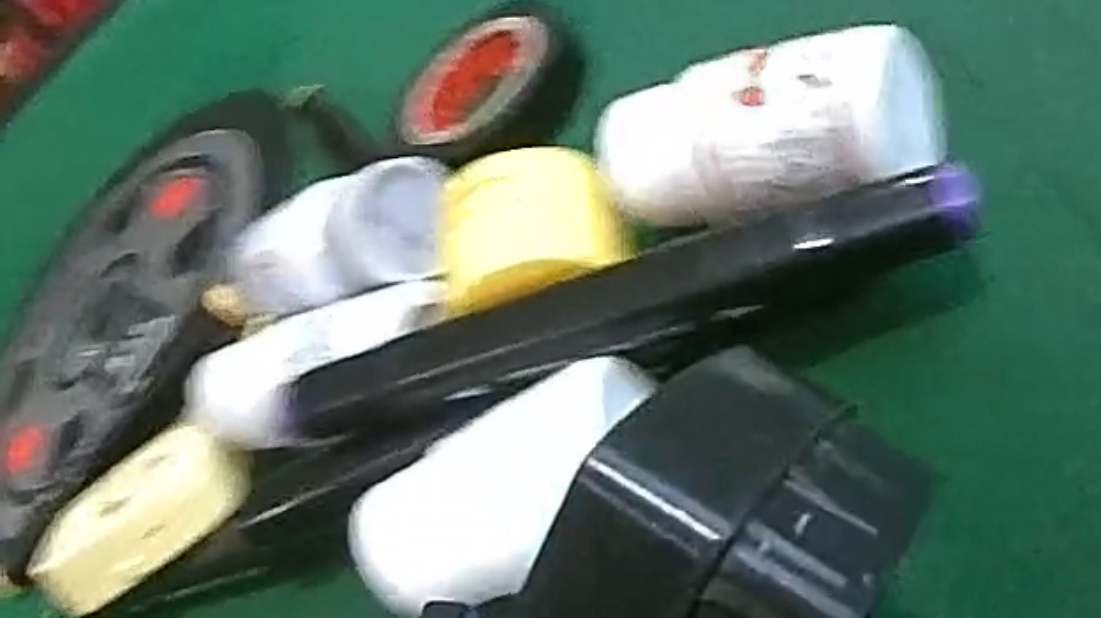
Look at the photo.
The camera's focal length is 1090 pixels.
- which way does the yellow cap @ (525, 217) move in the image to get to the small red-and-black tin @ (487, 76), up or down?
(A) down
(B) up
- (B)
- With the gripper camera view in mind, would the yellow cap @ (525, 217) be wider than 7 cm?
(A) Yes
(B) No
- (B)
